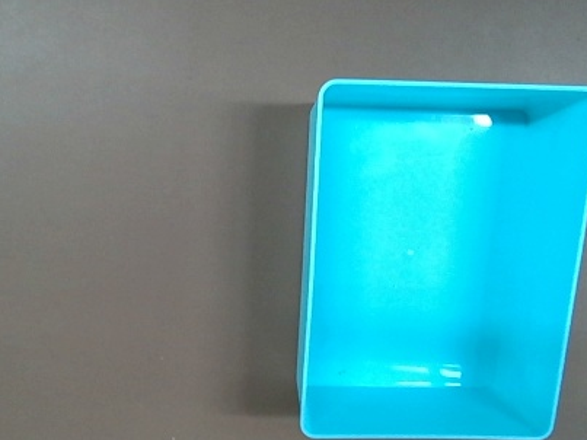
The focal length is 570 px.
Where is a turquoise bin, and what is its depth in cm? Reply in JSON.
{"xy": [449, 190], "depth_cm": 58.1}
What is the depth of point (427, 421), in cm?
55.4
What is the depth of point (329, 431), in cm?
53.8
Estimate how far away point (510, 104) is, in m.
0.52
